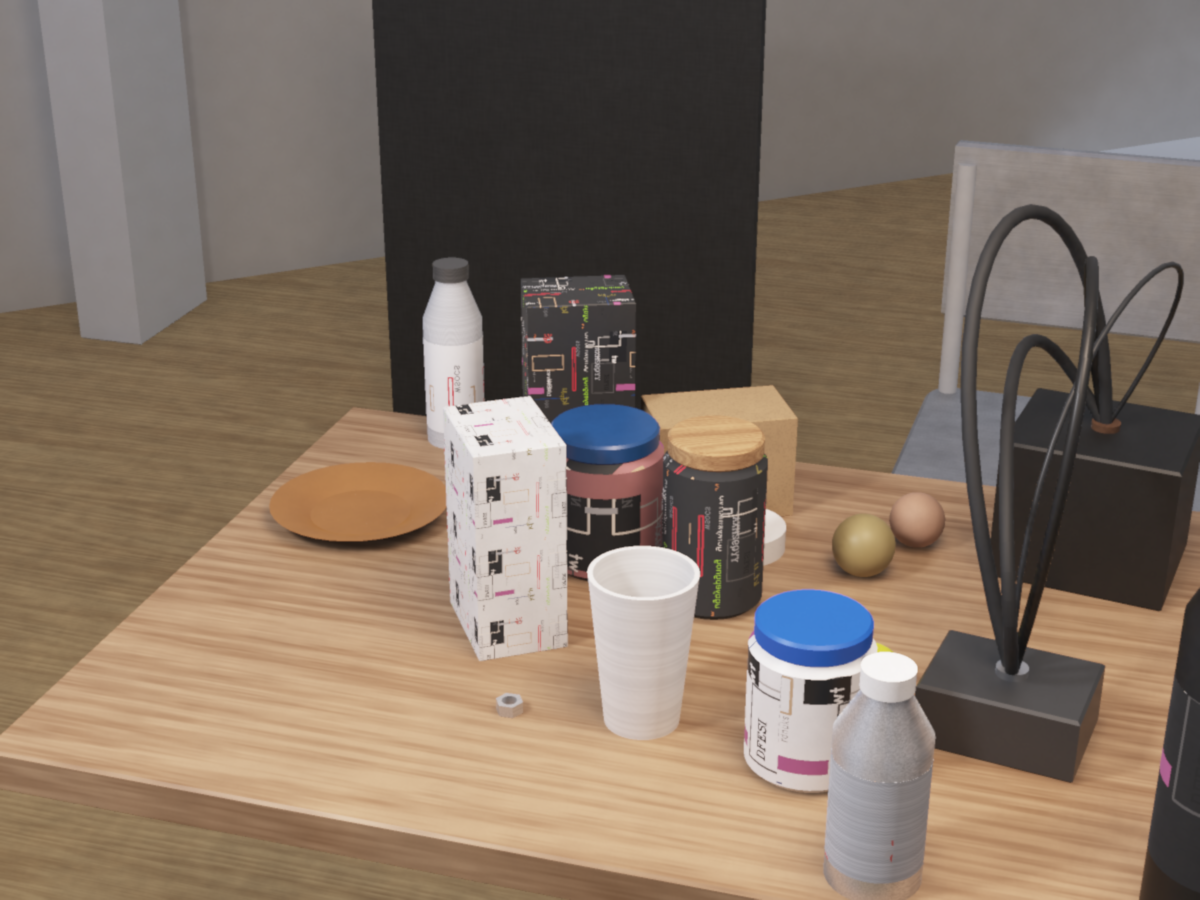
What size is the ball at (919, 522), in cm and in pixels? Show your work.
True size ≈ 4.2 cm
Endpoints: (897, 500), (936, 539)
Size in the image = √((936 - 897)² + (539 - 500)²) = 55 px
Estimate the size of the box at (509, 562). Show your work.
True size ≈ 17.7 cm
Endpoints: (503, 400), (513, 655)
Size in the image = √((513 - 503)² + (655 - 400)²) = 255 px
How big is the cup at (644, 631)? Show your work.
True size ≈ 12.3 cm
Endpoints: (644, 546), (644, 739)
Size in the image = 739 - 546 = 193 px
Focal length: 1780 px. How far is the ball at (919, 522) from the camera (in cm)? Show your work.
Depth = focal length · true size / size in the image = 1780 · 4.2 / 55 = 135.9 cm
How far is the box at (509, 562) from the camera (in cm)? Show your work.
Depth = focal length · true size / size in the image = 1780 · 17.7 / 255 = 123.6 cm
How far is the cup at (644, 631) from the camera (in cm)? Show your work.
Depth = focal length · true size / size in the image = 1780 · 12.3 / 193 = 113.4 cm
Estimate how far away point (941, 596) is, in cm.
131.1
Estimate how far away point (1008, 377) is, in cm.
116.7
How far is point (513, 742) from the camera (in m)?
1.137
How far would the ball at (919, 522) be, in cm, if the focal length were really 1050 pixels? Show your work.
Depth = focal length · true size / size in the image = 1050 · 4.2 / 55 = 80.2 cm
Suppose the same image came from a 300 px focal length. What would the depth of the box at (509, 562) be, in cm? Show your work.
Depth = focal length · true size / size in the image = 300 · 17.7 / 255 = 20.8 cm
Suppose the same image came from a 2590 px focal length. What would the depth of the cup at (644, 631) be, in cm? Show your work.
Depth = focal length · true size / size in the image = 2590 · 12.3 / 193 = 165.1 cm
